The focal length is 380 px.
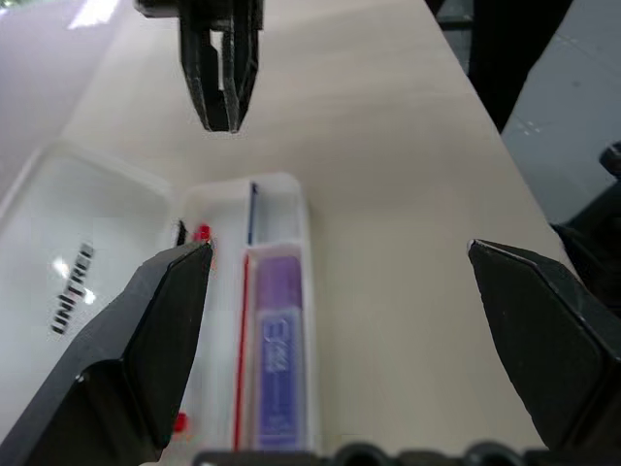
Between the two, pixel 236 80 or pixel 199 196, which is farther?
pixel 199 196

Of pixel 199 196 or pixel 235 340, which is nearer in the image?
pixel 235 340

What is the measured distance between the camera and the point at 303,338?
20.3cm

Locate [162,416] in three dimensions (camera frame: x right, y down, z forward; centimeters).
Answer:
(-2.8, 3.4, 7.1)

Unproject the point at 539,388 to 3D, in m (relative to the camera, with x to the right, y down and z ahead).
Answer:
(0.045, 0.030, 0.074)

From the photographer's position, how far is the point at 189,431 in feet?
0.605

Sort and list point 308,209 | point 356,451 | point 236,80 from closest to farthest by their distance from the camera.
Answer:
1. point 356,451
2. point 236,80
3. point 308,209

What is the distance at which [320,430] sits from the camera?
18.1 cm

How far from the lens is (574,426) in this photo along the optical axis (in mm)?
65

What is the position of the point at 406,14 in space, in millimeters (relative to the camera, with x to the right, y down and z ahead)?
(108, -249, 428)

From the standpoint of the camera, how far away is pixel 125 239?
23.2 cm

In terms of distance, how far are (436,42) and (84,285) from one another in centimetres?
37.6

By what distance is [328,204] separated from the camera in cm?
26.3

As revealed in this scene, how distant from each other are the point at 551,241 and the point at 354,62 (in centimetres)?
25.0

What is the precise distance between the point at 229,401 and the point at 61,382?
0.483ft

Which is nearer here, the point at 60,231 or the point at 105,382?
the point at 105,382

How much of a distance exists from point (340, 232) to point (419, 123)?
12.5 centimetres

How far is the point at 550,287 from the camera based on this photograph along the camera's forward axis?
7.2cm

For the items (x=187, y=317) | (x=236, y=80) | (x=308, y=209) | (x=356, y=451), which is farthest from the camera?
(x=308, y=209)

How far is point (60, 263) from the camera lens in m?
0.201

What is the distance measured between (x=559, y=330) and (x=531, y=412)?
2.0 centimetres

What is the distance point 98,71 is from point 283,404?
17.09 inches

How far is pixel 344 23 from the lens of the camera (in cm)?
43.0
